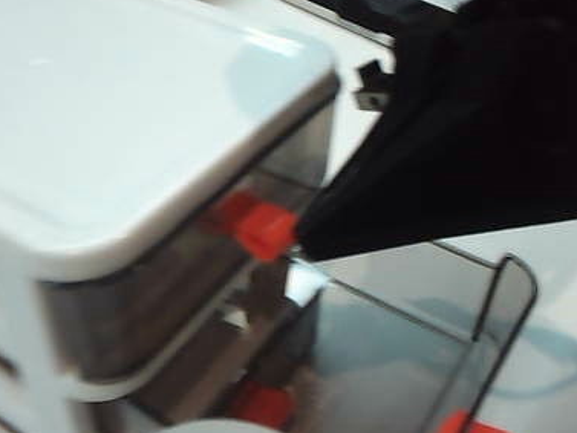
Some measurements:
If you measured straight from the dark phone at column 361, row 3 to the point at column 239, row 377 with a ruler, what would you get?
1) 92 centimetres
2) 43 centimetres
2)
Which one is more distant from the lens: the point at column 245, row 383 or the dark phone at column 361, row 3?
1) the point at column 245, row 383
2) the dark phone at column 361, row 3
2)
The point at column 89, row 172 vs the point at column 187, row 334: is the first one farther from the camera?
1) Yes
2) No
2)
